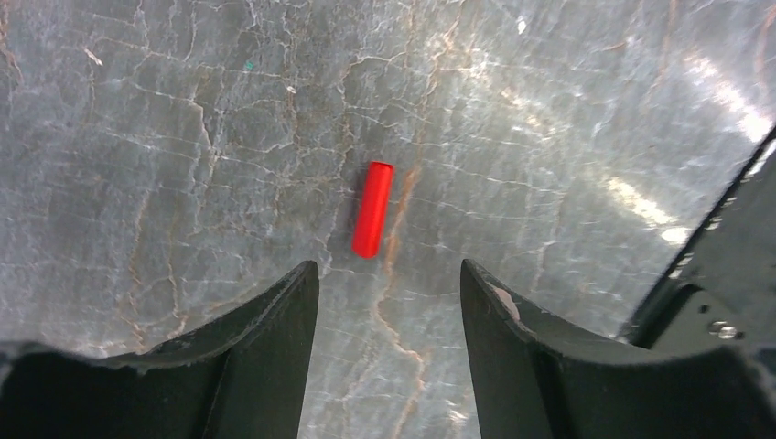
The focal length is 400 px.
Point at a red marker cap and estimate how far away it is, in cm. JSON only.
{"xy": [367, 235], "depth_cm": 17.6}
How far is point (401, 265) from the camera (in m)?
0.196
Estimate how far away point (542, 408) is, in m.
0.067
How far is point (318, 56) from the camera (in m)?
0.164
